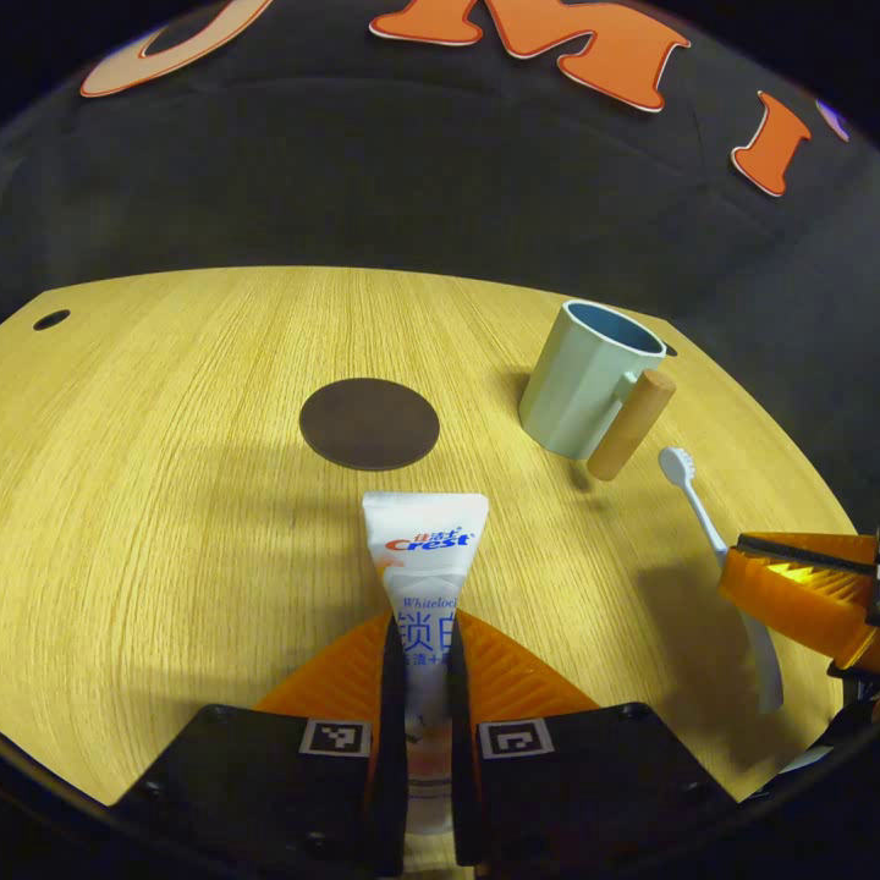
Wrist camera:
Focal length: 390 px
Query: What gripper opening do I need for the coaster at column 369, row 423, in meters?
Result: 0.100 m
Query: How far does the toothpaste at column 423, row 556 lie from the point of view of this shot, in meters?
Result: 0.124 m
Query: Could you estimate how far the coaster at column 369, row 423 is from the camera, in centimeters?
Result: 27.0 cm
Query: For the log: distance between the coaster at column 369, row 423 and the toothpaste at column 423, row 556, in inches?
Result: 6.4 in
